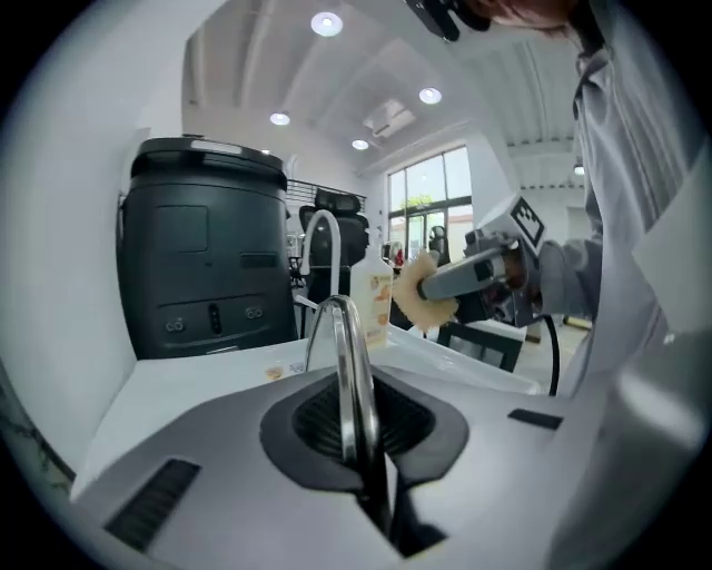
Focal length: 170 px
Measure how far the dark grey appliance at (205,262) and the spot at (387,149) are from each other. Roughly is fine. Write numbers in words. -> six hundred eighty-five centimetres
When you look at this photo, can you tell me which of the two, the dark grey appliance at (205,262) or the spot at (316,252), is positioned farther away from the camera that took it? -> the spot at (316,252)
Looking from the camera, how much further away is the spot at (282,220) than the spot at (233,287)? Roughly is fine. Write numbers in words. -> twelve centimetres
Quick check: how far is the spot at (233,287) from the spot at (486,311)? Roughly is fine. Write numbers in words. -> fifty-seven centimetres
Range to the spot at (458,203)? Roughly is fine. Write numbers in words. -> four hundred twenty-one centimetres
